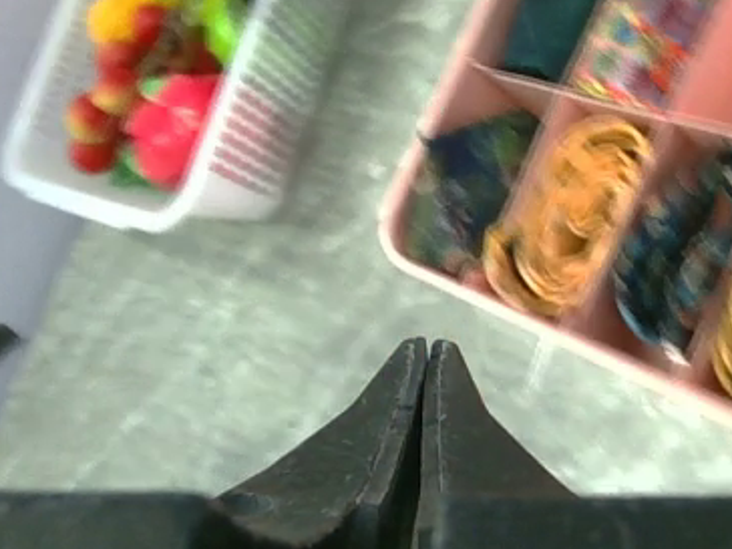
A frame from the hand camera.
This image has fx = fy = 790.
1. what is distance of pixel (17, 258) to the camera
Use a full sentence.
The distance from the camera to pixel (17, 258) is 781 mm.
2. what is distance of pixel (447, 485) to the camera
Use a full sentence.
The distance from the camera to pixel (447, 485) is 81 mm.
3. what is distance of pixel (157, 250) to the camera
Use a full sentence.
The distance from the camera to pixel (157, 250) is 700 mm.
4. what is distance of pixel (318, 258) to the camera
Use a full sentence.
The distance from the camera to pixel (318, 258) is 577 mm.
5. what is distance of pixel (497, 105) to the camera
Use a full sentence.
The distance from the camera to pixel (497, 105) is 440 mm.
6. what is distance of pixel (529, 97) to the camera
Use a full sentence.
The distance from the camera to pixel (529, 97) is 424 mm.
